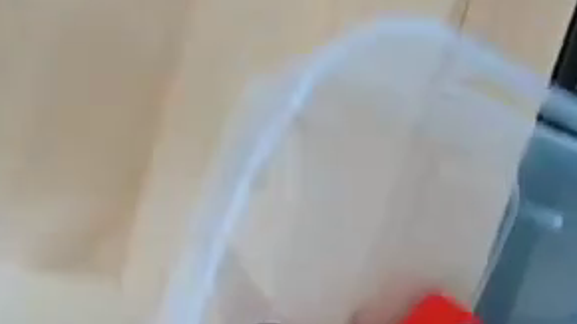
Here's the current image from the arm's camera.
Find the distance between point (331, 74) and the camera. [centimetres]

22.5 centimetres

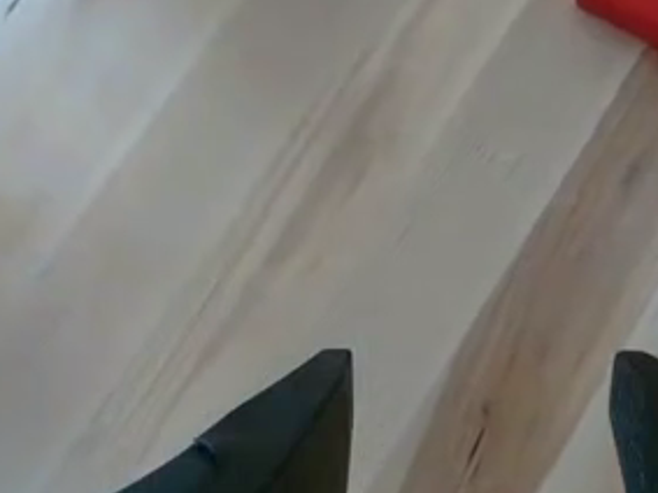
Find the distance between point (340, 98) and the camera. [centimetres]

26.5 centimetres

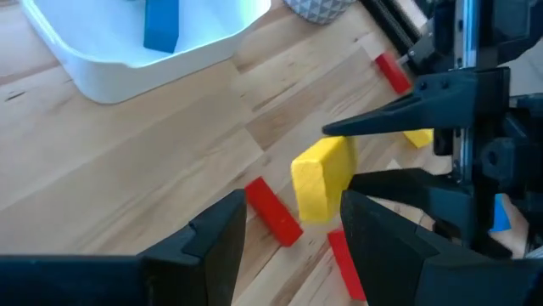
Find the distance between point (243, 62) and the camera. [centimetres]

34.5 centimetres

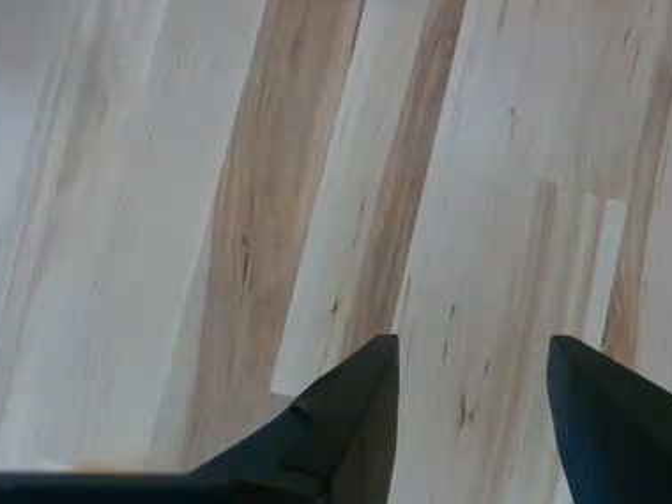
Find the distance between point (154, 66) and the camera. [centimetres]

27.4 centimetres

